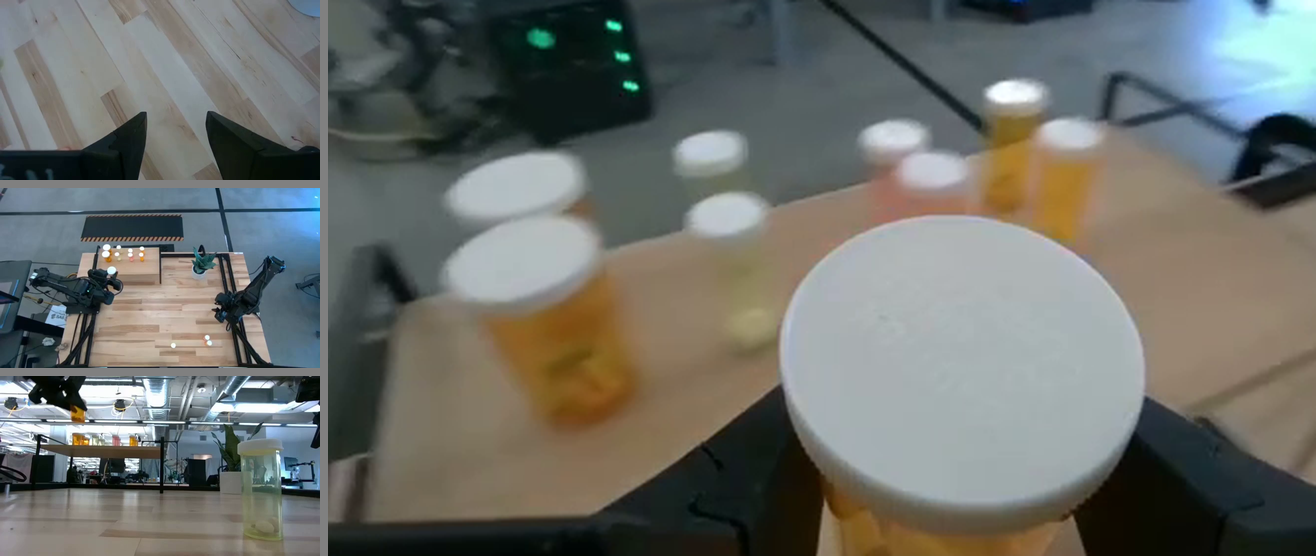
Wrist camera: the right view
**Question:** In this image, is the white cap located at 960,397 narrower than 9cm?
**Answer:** Yes.

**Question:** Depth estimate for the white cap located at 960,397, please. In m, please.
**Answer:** 0.073m.

